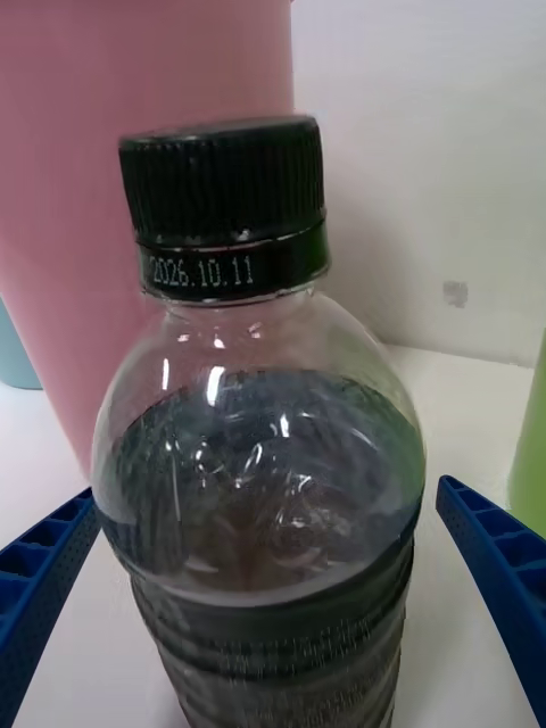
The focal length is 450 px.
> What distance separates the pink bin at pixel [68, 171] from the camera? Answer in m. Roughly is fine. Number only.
0.14
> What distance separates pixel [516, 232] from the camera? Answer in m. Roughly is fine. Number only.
0.28
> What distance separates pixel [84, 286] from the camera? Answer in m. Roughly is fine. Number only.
0.16
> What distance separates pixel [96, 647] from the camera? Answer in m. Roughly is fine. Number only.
0.18
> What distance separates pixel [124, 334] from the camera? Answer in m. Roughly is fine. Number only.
0.17
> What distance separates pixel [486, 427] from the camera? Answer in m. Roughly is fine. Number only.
0.27
